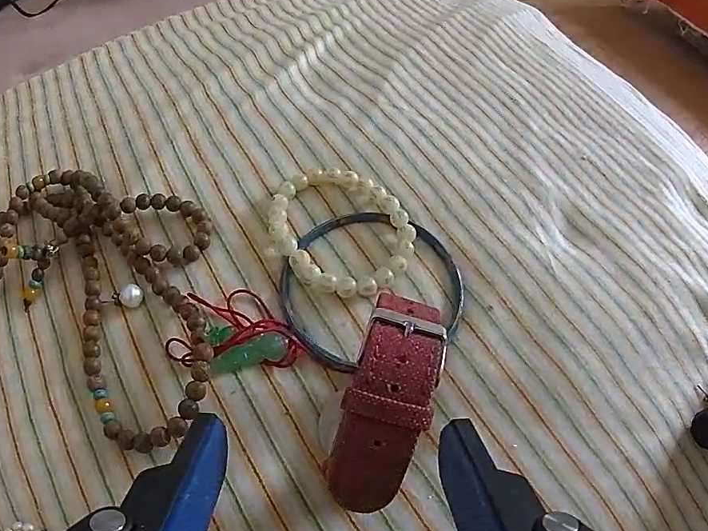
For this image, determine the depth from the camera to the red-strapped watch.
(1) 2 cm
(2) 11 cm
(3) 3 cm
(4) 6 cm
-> 2
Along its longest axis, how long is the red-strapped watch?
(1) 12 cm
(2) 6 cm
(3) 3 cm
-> 2
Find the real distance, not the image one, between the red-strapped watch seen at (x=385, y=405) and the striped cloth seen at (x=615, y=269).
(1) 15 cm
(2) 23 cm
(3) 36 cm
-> 1
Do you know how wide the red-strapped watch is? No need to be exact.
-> 2 cm
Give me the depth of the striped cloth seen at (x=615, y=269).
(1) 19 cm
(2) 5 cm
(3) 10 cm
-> 1
